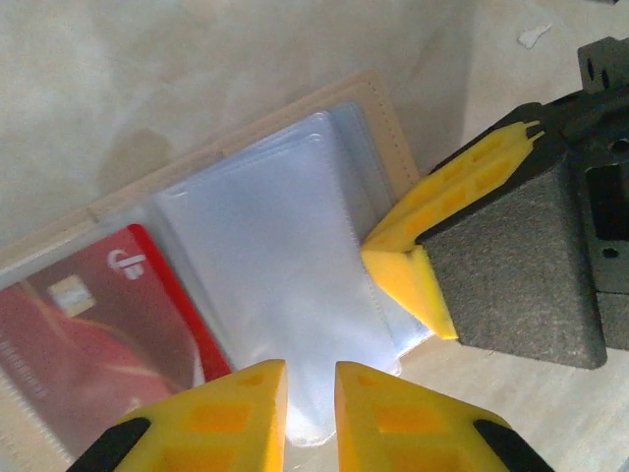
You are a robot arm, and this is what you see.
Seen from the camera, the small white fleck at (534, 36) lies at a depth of 15.4 cm.
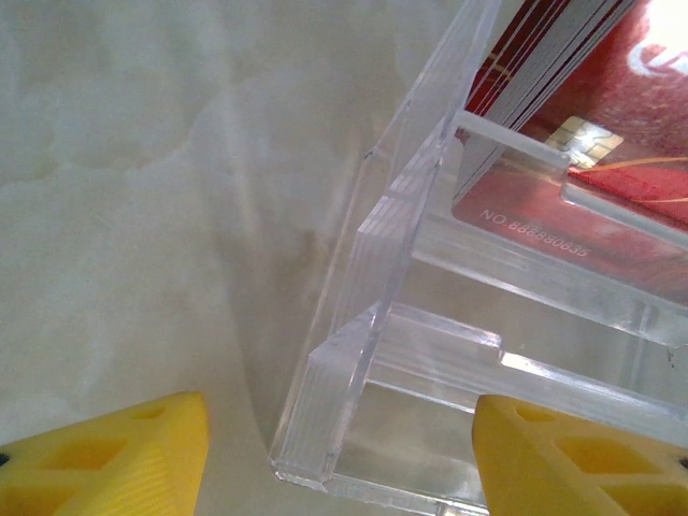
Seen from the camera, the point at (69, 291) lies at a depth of 10.8 cm.
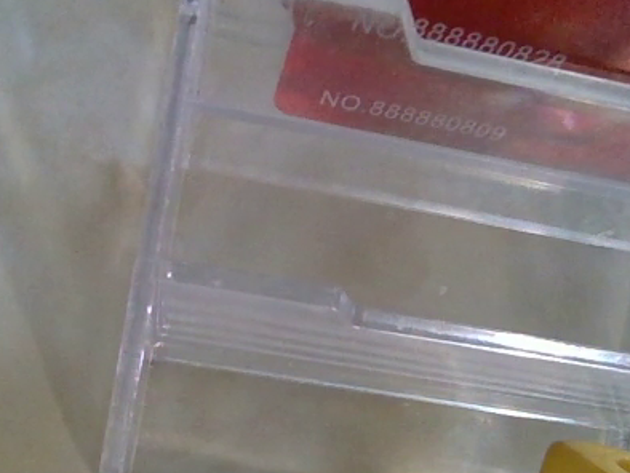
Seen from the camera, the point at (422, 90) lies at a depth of 8.8 cm.
